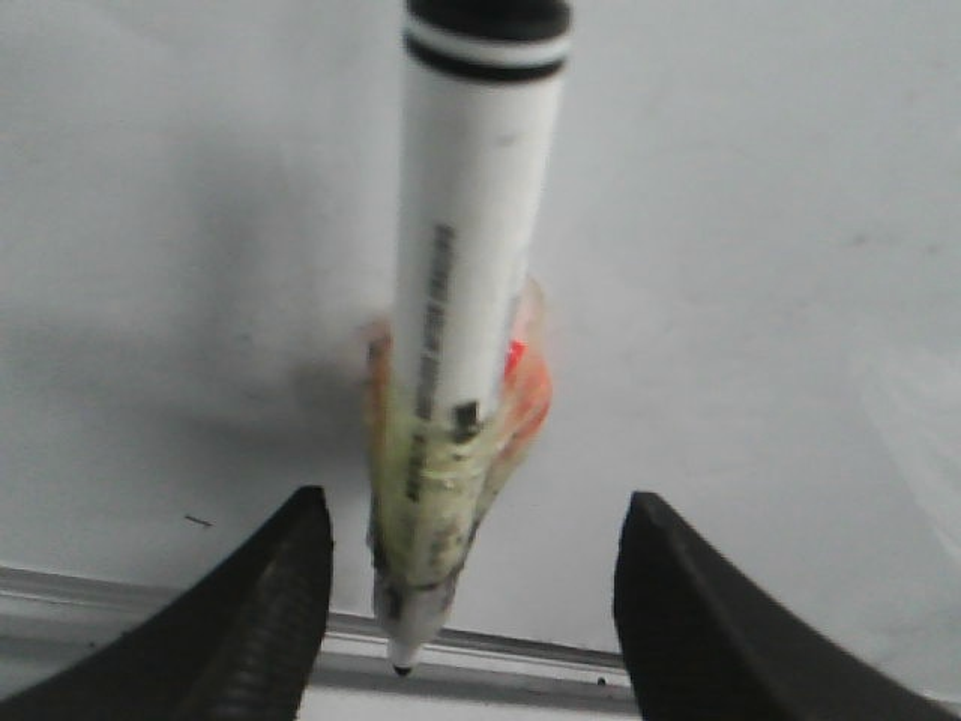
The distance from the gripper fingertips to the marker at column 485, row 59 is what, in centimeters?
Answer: 7.5 cm
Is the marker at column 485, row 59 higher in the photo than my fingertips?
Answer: yes
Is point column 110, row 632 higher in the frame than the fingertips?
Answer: no
